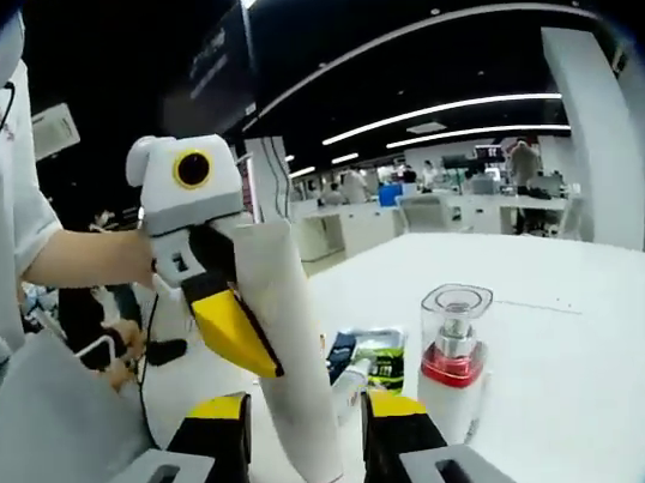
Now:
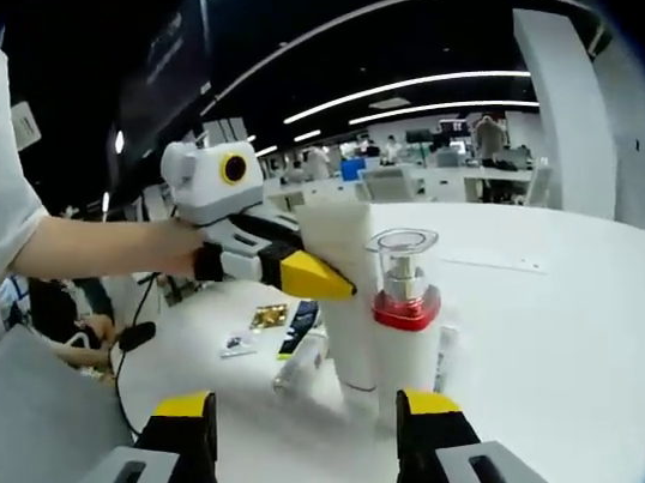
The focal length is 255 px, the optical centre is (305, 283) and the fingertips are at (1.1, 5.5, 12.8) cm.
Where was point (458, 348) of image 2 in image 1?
[490, 391]
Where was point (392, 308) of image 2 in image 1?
[441, 365]
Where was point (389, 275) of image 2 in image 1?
[441, 332]
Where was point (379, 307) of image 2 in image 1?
[428, 362]
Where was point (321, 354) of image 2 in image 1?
[358, 394]
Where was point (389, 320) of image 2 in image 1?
[437, 376]
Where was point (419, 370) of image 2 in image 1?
[458, 422]
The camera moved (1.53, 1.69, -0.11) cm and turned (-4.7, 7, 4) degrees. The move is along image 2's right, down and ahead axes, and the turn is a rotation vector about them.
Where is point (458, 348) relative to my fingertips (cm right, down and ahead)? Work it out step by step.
Same point in image 1: (490, 391)
Lens distortion: too large to triangulate
Depth by eye ≈ 25.2 cm
Right of the camera ≈ 17.9 cm
Down from the camera ≈ 7.7 cm
Offset = (right, down, depth) − fingertips = (17.9, 7.7, 25.2) − (1.1, 5.5, 12.8) = (16.8, 2.2, 12.4) cm
Would closing now pinch that exact spot? no
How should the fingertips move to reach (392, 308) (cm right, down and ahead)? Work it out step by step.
Same point in image 1: (441, 365)
Lens distortion: too large to triangulate
Depth by eye ≈ 14.1 cm
Right of the camera ≈ 5.0 cm
Down from the camera ≈ 1.5 cm
Offset = (right, down, depth) − fingertips = (5.0, 1.5, 14.1) − (1.1, 5.5, 12.8) = (3.9, -4.0, 1.3) cm
Would closing now pinch that exact spot? no
